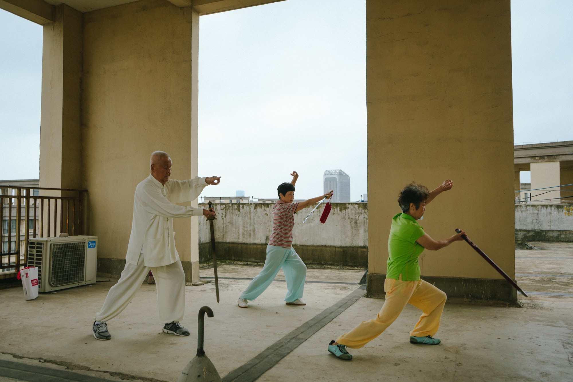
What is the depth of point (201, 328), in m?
2.176
